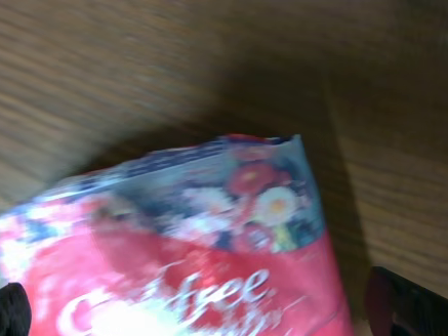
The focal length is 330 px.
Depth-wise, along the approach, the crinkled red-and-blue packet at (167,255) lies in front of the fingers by 2.5 cm.
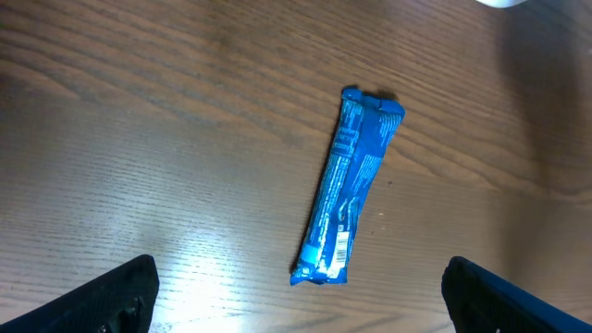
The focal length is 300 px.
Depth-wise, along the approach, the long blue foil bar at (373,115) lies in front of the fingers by 19.2 cm.
